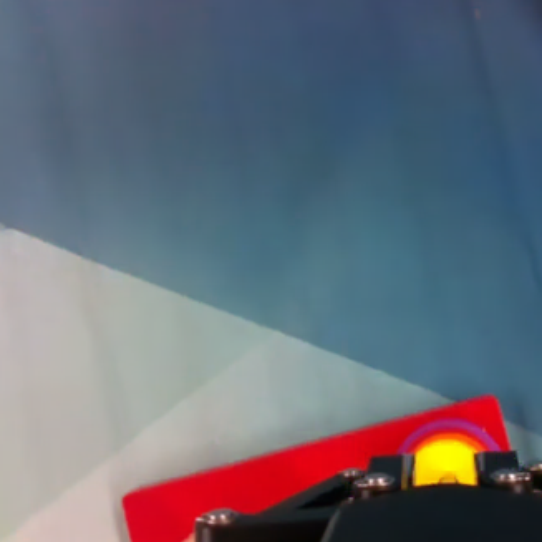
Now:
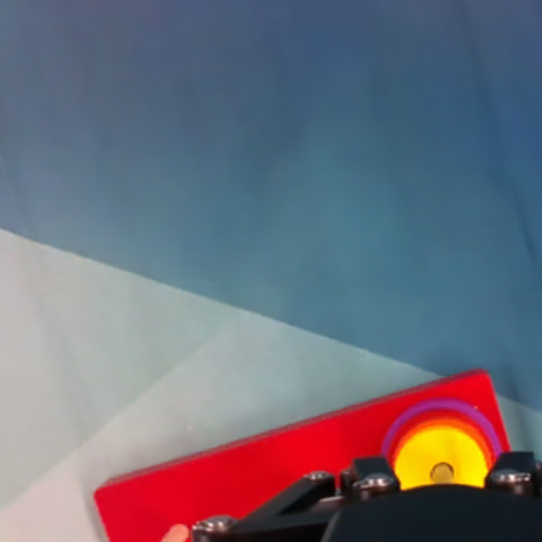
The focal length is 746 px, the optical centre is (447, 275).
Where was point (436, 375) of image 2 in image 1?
[448, 399]
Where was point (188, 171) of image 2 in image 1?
[232, 204]
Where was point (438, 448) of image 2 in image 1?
[445, 462]
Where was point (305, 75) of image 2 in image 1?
[341, 124]
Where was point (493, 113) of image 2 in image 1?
[506, 160]
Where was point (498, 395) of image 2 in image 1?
[505, 419]
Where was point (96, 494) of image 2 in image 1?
[125, 500]
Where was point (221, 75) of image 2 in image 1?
[267, 122]
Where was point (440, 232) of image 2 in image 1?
[456, 265]
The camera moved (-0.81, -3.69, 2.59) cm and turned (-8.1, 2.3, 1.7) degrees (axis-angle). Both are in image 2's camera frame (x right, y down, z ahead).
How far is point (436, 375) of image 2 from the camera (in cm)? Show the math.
Same point in image 1: (448, 399)
Lens distortion: small
With the camera's turn undone = (448, 399) rotated by (8.1, -2.3, -1.7) degrees = (420, 293)
Shift in y = 293 - 375 = -82 px
Pixels from centre = 293 - 275 = 18 px
Depth = (focal length * move down - pixels from centre * move ahead) / shift = (746 * (-3.69) - 18 * 2.59) / (-82) = (-2752.74 - 46.62) / (-82) = -2799.36 / (-82) = 34.1 cm
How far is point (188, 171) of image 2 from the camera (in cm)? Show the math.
Same point in image 1: (232, 204)
Lens distortion: small
With the camera's turn undone = (232, 204) rotated by (8.1, -2.3, -1.7) degrees = (190, 101)
Shift in y = 101 - 171 = -70 px
Pixels from centre = 101 - 275 = -174 px
Depth = (focal length * move down - pixels from centre * move ahead) / shift = (746 * (-3.69) - (-174) * 2.59) / (-70) = (-2752.74 - (-450.66)) / (-70) = -2302.08 / (-70) = 32.9 cm
